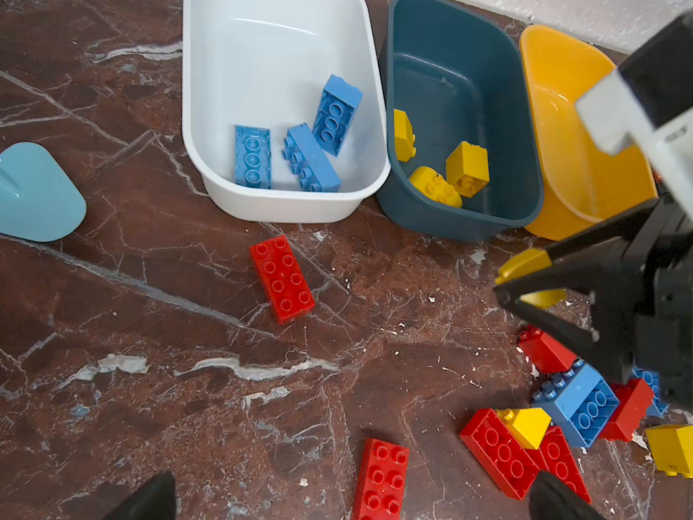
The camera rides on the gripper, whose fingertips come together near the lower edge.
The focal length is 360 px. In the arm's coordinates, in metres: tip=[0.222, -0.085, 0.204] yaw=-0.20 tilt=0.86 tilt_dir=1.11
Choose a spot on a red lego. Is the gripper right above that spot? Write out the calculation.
Red lego: pixel (288, 292)
Spot straight below the gripper: (274, 457)
Offset right in the picture ~ 0.002 m
Offset up in the picture ~ 0.116 m
Picture right, in the arm's axes = (cos(yaw), sin(yaw)) = (cos(-0.20), sin(-0.20)) = (0.980, -0.199)
Picture up, in the arm's axes = (-sin(yaw), cos(yaw)) = (0.199, 0.980)
Move = offset right * picture right + offset up * picture up = 0.002 * (0.980, -0.199) + 0.116 * (0.199, 0.980) = (0.025, 0.113) m
New position = tip + move = (0.222, -0.085) + (0.025, 0.113) = (0.247, 0.028) m
Distance to move = sqrt(0.025**2 + 0.113**2) = 0.116 m
Lined up (within 0.02 m)? 0.116 >= 0.02, so no
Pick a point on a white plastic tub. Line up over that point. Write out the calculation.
White plastic tub: pixel (277, 31)
Spot straight below the gripper: (274, 457)
Offset right in the picture ~ -0.024 m
Offset up in the picture ~ 0.392 m
Picture right, in the arm's axes = (cos(yaw), sin(yaw)) = (cos(-0.20), sin(-0.20)) = (0.980, -0.199)
Picture up, in the arm's axes = (-sin(yaw), cos(yaw)) = (0.199, 0.980)
Move = offset right * picture right + offset up * picture up = -0.024 * (0.980, -0.199) + 0.392 * (0.199, 0.980) = (0.054, 0.389) m
New position = tip + move = (0.222, -0.085) + (0.054, 0.389) = (0.276, 0.304) m
Distance to move = sqrt(0.054**2 + 0.389**2) = 0.393 m
Lined up already (within 0.02 m)? 0.393 >= 0.02, so no
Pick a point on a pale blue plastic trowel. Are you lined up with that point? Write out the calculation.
Pale blue plastic trowel: pixel (19, 197)
Spot straight below the gripper: (274, 457)
Offset right in the picture ~ -0.200 m
Offset up in the picture ~ 0.173 m
Picture right, in the arm's axes = (cos(yaw), sin(yaw)) = (cos(-0.20), sin(-0.20)) = (0.980, -0.199)
Picture up, in the arm's axes = (-sin(yaw), cos(yaw)) = (0.199, 0.980)
Move = offset right * picture right + offset up * picture up = -0.200 * (0.980, -0.199) + 0.173 * (0.199, 0.980) = (-0.162, 0.209) m
New position = tip + move = (0.222, -0.085) + (-0.162, 0.209) = (0.060, 0.124) m
Distance to move = sqrt((-0.162)**2 + 0.209**2) = 0.264 m
Lined up (within 0.02 m)? 0.264 >= 0.02, so no
